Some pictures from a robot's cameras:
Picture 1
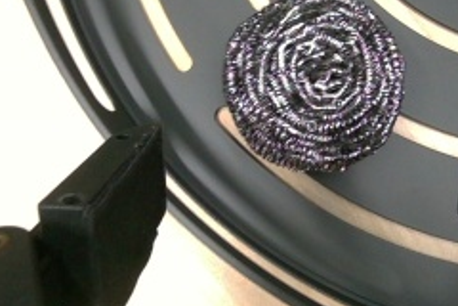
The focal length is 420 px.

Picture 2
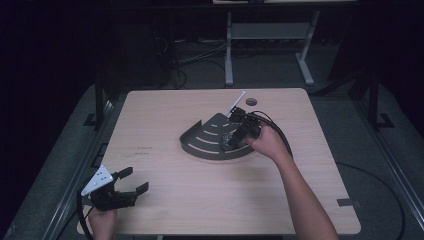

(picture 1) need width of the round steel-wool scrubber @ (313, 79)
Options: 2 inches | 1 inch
2 inches
